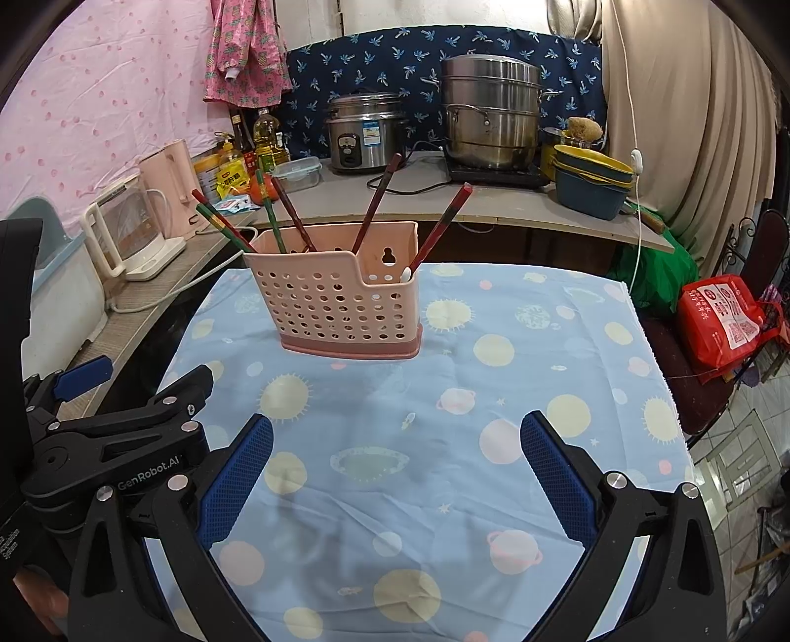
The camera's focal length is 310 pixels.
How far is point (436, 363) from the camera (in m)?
0.35
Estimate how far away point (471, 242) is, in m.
0.74
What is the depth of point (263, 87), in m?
0.79
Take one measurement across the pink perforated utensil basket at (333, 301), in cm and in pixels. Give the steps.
Real size ≈ 16.0 cm
Opposite edges: (329, 224), (335, 357)
Size in the image = sqrt((335 - 329)^2 + (357 - 224)^2) = 133 px
